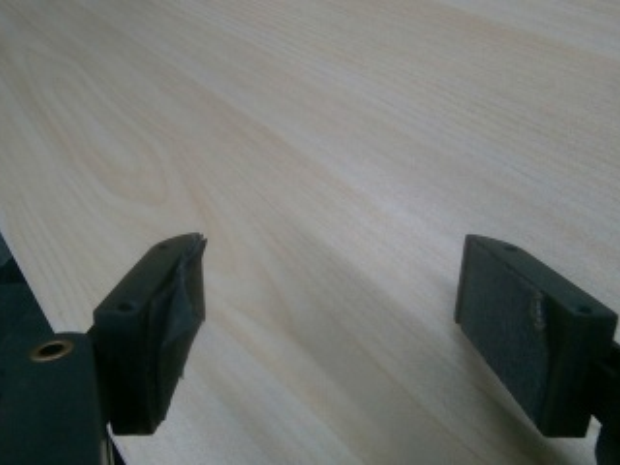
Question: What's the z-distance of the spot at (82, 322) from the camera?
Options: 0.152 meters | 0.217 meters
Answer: 0.152 meters

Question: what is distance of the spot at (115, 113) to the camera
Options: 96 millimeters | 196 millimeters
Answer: 196 millimeters

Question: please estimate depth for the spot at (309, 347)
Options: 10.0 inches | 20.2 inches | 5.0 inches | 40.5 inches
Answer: 5.0 inches

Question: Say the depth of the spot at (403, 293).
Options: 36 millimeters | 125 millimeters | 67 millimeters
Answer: 125 millimeters

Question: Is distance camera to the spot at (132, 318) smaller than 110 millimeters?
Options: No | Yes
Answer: Yes

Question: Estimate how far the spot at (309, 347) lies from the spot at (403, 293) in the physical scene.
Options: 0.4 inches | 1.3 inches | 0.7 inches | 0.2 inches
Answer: 1.3 inches

